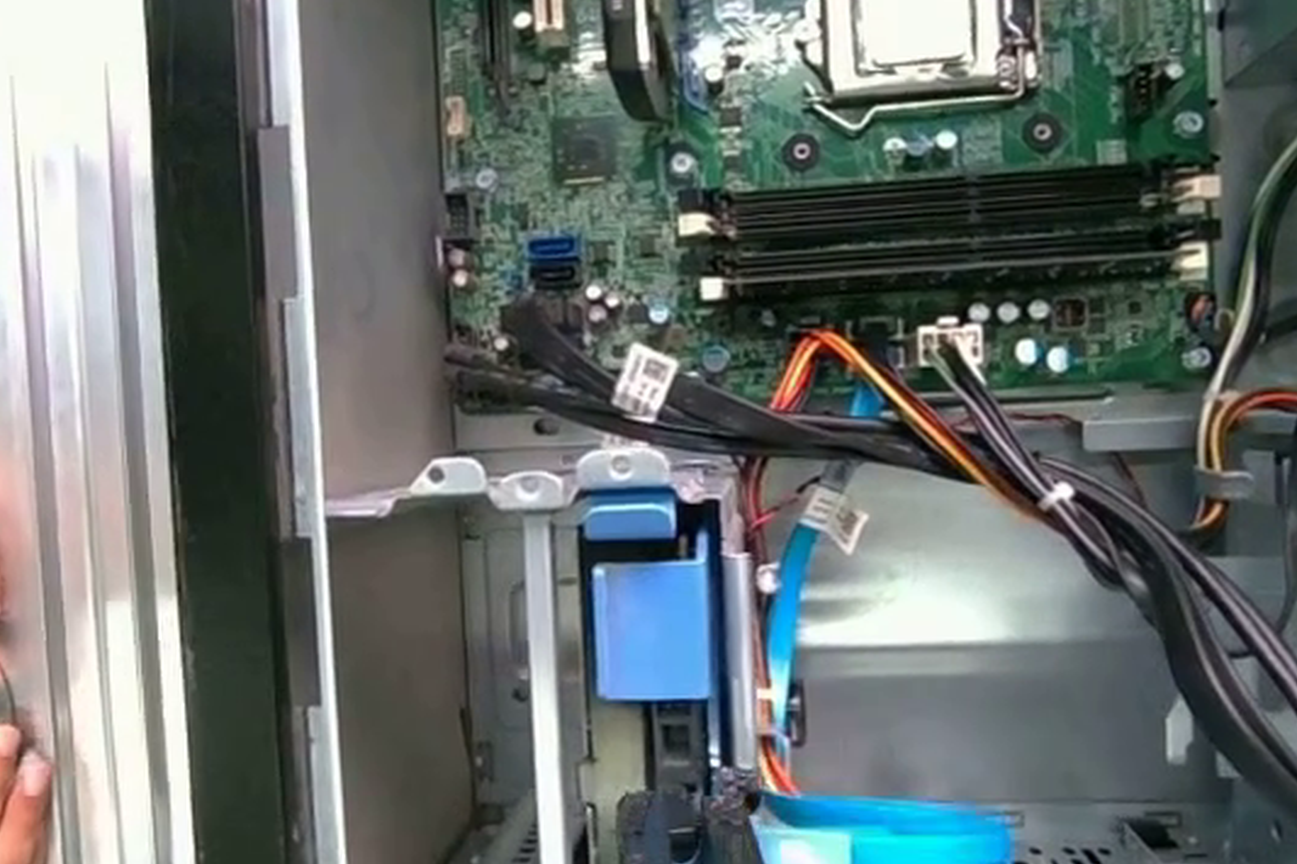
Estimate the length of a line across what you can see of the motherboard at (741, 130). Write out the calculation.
Physical span ≈ 24.3 cm
Edge pixels: (444, 130), (1210, 130)
Span in pixels = 1210 − 444 = 766 px
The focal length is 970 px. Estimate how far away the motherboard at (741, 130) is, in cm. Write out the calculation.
Distance = focal length × physical span ÷ span in pixels = 970 × 24.3 ÷ 766 = 30.8 cm
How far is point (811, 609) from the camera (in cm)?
33.4
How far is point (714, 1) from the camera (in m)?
0.315
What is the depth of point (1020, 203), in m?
0.297
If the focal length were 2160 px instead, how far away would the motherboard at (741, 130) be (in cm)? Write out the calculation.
Distance = focal length × physical span ÷ span in pixels = 2160 × 24.3 ÷ 766 = 68.5 cm
